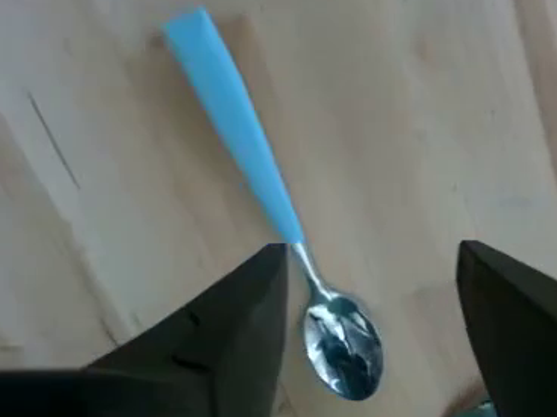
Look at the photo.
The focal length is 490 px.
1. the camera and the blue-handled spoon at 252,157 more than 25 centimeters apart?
No
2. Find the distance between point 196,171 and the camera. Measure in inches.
Roughly 8.0 inches
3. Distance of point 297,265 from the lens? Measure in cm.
Roughly 21.5 centimeters
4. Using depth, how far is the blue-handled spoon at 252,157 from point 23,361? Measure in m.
Roughly 0.135 meters
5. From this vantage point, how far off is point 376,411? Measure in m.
Roughly 0.248 meters
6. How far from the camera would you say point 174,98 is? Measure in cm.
Roughly 18.9 centimeters
